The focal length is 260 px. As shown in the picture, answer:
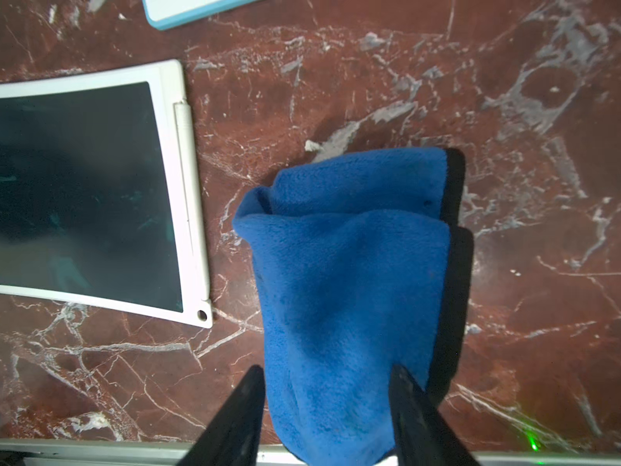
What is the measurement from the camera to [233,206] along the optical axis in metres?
0.168

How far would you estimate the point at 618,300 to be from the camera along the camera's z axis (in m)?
0.122

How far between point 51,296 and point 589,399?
38.9cm

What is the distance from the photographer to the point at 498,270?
134 mm

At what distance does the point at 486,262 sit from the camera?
5.31 inches

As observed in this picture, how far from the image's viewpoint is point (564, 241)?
12.3cm

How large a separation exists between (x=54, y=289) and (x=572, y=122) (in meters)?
0.364

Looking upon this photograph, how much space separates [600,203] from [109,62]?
0.915ft

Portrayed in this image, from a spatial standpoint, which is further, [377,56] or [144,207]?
[144,207]

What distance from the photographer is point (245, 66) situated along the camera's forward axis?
14.4cm

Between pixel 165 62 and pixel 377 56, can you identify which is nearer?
pixel 377 56

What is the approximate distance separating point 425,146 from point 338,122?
0.153ft

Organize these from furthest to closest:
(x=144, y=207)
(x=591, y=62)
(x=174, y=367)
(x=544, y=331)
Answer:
(x=174, y=367) > (x=144, y=207) > (x=544, y=331) > (x=591, y=62)

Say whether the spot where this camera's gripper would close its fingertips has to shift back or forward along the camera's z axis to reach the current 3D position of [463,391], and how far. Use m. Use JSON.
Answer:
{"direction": "forward", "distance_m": 0.061}

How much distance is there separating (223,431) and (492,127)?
5.98 inches

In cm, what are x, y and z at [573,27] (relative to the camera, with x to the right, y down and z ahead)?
(11.1, -8.1, 10.3)

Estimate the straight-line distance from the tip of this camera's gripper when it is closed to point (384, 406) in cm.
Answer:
2.5

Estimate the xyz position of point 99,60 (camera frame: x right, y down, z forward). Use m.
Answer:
(-0.130, -0.100, 0.169)

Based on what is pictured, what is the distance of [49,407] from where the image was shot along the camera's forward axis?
282mm

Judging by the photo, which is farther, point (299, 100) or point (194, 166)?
point (194, 166)

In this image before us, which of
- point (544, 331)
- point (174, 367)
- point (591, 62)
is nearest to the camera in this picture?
point (591, 62)

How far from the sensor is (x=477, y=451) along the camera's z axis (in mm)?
164

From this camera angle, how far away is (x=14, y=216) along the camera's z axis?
0.222 metres

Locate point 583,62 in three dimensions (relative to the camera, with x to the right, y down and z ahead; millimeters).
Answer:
(118, -69, 104)

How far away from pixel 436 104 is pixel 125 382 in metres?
0.310

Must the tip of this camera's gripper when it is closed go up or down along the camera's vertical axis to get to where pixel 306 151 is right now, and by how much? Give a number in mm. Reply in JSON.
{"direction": "up", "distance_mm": 92}

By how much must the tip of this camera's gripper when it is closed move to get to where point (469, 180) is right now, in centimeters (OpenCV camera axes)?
(7.4, -7.4, 3.2)
